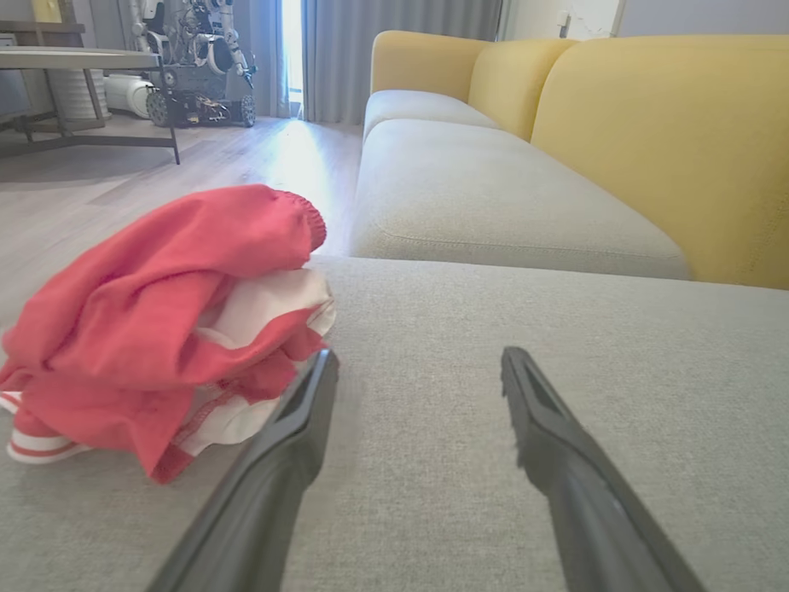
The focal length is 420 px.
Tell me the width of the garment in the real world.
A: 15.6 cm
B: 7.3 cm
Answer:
A
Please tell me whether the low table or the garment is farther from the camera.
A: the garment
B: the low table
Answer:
B
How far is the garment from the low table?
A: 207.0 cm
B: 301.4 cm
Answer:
A
